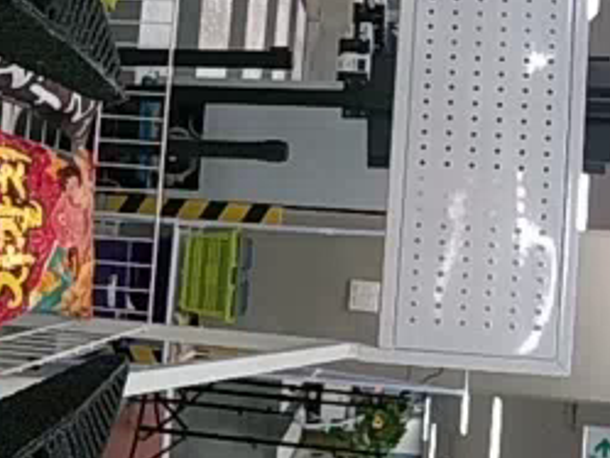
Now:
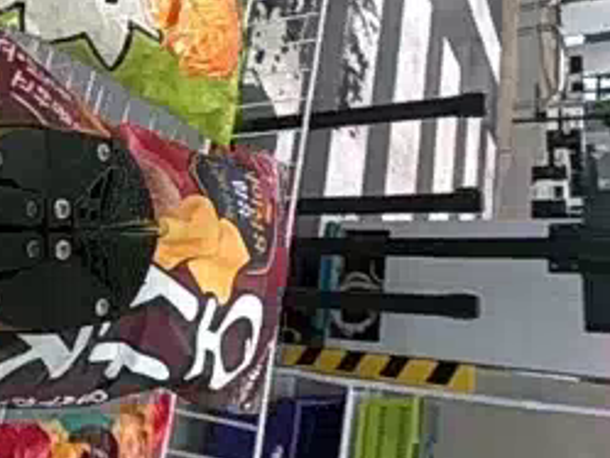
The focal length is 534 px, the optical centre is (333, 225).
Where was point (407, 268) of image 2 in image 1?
[223, 117]
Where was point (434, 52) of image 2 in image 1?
out of view
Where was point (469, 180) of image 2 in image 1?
[279, 45]
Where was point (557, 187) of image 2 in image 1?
[360, 60]
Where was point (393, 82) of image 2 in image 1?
out of view
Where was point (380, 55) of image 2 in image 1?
out of view
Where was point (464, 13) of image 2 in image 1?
out of view
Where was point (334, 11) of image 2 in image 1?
out of view
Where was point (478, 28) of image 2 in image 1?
out of view
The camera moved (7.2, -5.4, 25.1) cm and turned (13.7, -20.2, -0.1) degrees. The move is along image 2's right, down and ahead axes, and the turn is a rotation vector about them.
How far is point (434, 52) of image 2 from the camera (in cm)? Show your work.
In image 1: out of view, so can't triangulate
Estimated depth ≈ 408.9 cm
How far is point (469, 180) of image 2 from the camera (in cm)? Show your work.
In image 1: (279, 45)
Lens distortion: small
With the camera's turn undone = (279, 45) rotated by (-13.7, 20.2, 0.1) degrees = (469, 177)
Disparity in y = 177 - 180 = -3 px, too small to triangulate
Estimated depth ≈ 536.7 cm
